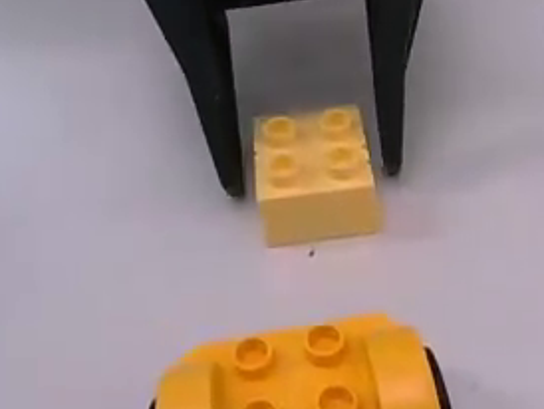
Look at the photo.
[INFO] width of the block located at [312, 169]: 3.2 cm
